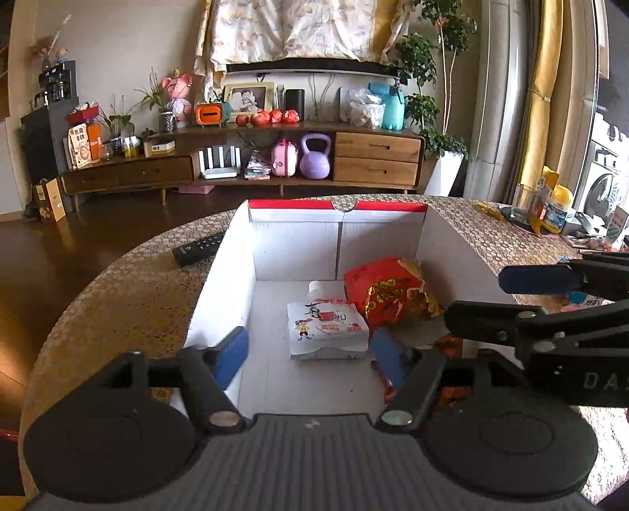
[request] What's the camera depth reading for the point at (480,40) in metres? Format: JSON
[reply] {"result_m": 1.21}
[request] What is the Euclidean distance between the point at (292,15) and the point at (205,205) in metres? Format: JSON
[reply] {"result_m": 1.27}
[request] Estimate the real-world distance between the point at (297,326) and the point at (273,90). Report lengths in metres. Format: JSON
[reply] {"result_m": 1.80}
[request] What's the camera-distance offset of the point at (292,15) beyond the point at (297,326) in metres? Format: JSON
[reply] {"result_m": 0.99}
